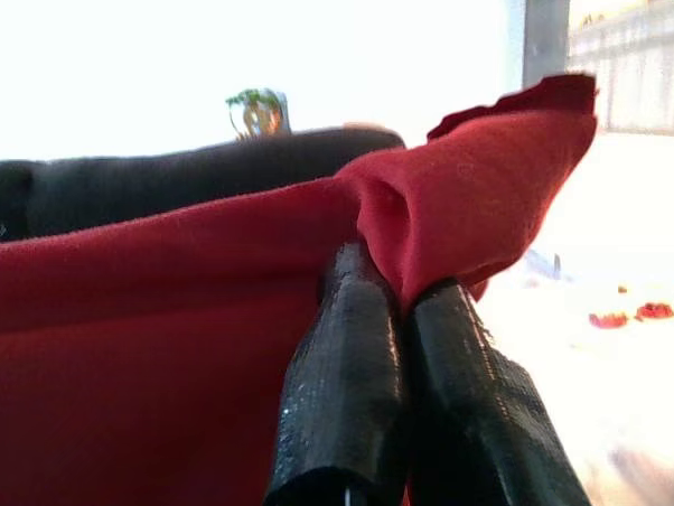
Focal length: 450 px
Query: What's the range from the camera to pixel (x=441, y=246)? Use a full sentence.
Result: The image puts pixel (x=441, y=246) at a depth of 7.3 centimeters.
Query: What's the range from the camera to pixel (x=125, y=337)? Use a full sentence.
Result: The image puts pixel (x=125, y=337) at a depth of 8.9 centimeters.
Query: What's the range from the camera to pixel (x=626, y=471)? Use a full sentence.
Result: The image puts pixel (x=626, y=471) at a depth of 89.1 centimeters.
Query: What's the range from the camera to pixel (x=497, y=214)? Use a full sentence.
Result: The image puts pixel (x=497, y=214) at a depth of 8.5 centimeters.
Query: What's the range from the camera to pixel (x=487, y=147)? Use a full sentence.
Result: The image puts pixel (x=487, y=147) at a depth of 9.6 centimeters.
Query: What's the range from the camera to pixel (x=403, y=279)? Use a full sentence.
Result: The image puts pixel (x=403, y=279) at a depth of 7.1 centimeters.
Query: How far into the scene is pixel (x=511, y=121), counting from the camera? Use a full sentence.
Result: The distance between the camera and pixel (x=511, y=121) comes out to 11.0 centimeters.
